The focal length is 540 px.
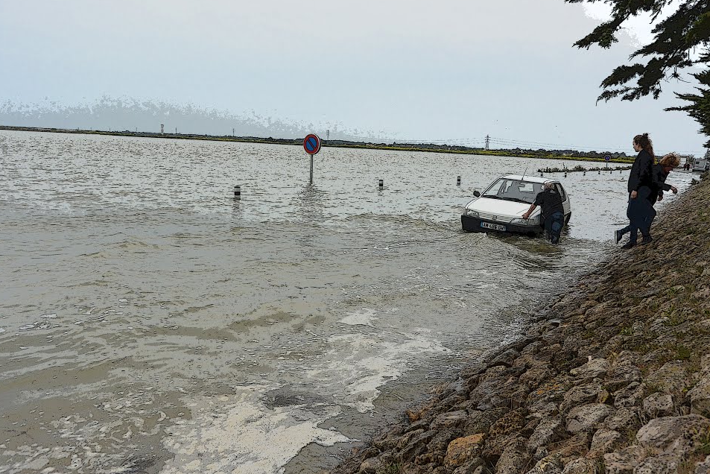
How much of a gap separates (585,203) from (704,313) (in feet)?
88.1

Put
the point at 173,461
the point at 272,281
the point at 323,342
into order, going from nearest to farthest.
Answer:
1. the point at 173,461
2. the point at 323,342
3. the point at 272,281

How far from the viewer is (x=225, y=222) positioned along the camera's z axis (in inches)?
688

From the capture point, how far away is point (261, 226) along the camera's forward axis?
17.0 metres

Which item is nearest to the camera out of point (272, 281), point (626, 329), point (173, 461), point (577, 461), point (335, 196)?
point (577, 461)

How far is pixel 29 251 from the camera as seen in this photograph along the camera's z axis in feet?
38.1

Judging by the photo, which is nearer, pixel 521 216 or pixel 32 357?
pixel 32 357

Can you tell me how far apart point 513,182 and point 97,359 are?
13.1 meters

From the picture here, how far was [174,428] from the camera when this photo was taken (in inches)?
192

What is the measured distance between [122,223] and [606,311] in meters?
13.6

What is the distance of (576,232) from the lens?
1830 cm

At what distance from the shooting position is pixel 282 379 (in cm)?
601

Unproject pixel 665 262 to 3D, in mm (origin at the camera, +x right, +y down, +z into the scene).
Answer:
(5177, 427, 9036)

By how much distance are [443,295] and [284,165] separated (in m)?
48.5

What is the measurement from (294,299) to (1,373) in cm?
439

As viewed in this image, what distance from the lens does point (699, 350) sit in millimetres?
4052

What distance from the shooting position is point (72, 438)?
4611 mm

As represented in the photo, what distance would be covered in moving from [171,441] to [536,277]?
879 cm

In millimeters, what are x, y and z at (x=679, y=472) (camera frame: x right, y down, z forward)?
(1502, 1089, 2523)

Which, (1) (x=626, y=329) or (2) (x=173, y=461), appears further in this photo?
(1) (x=626, y=329)

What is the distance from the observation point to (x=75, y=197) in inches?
860

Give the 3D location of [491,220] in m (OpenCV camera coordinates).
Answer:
(3.74, -0.46, 14.80)
